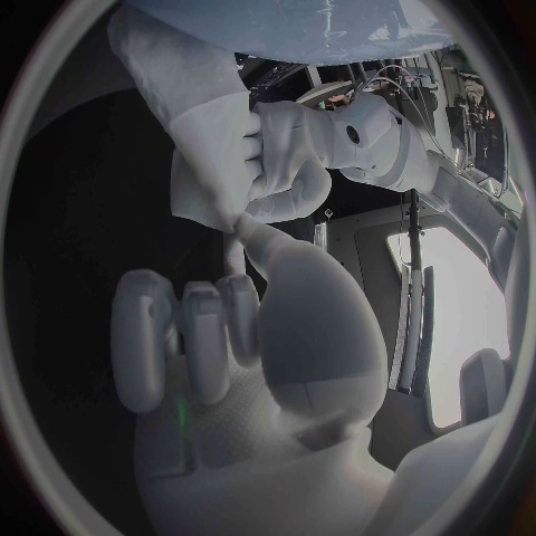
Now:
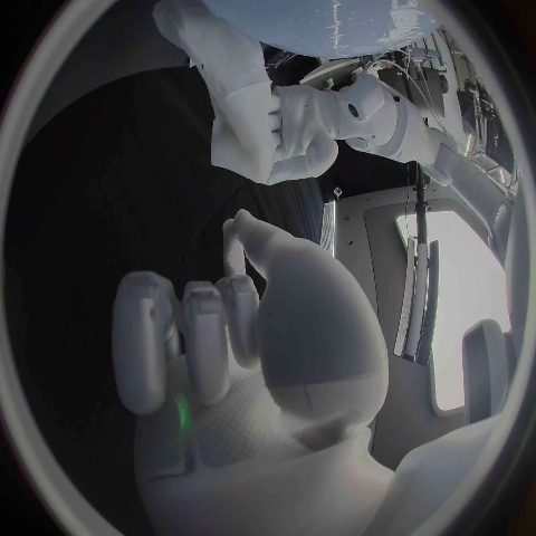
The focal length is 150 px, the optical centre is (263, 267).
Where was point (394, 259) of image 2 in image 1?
[386, 280]
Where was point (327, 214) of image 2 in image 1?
[318, 236]
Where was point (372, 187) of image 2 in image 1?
[363, 207]
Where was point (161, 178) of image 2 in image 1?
[143, 200]
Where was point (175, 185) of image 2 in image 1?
[158, 209]
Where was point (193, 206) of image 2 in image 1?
[177, 231]
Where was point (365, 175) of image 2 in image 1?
[356, 197]
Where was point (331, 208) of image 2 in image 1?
[322, 229]
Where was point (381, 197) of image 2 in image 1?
[372, 217]
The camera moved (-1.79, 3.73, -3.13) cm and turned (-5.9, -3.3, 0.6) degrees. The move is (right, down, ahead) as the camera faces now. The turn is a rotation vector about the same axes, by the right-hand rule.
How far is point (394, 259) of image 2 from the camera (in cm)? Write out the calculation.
Match in image 1: (386, 280)
Lens distortion: too large to triangulate
Depth ~ 128.7 cm
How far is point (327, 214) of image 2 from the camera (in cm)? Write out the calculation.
Match in image 1: (318, 236)
Lens distortion: too large to triangulate
Depth ~ 248.0 cm
